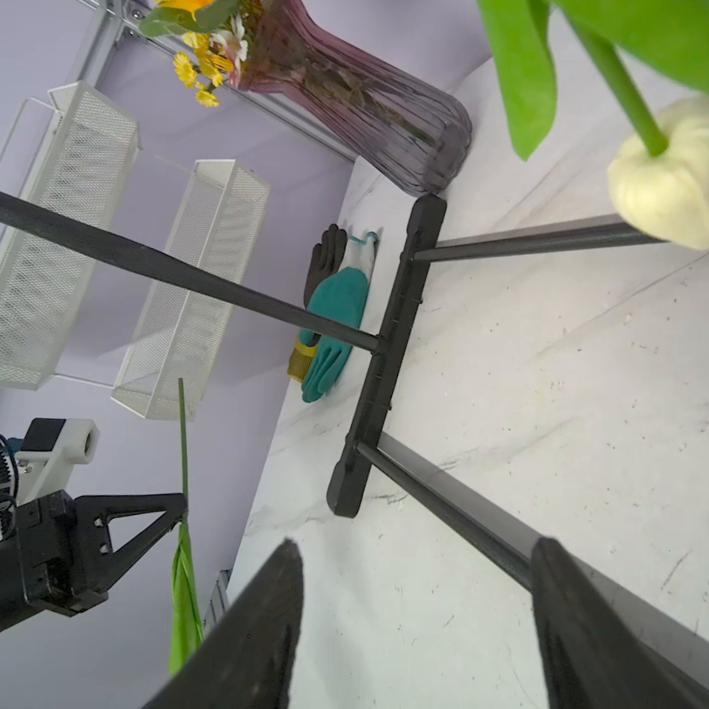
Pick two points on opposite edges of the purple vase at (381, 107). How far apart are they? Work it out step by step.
True span ≈ 21.3 cm
Edges: (254, 30), (464, 158)
Span in pixels = √((464 - 254)² + (158 - 30)²) = 246 px
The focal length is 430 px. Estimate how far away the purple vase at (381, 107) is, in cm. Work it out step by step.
Depth = focal length · true span / span in pixels = 430 · 21.3 / 246 = 37.2 cm
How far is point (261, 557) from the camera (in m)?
0.584
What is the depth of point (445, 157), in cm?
43.3
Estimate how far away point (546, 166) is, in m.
0.335
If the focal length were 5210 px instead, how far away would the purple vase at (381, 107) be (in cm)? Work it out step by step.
Depth = focal length · true span / span in pixels = 5210 · 21.3 / 246 = 451.1 cm
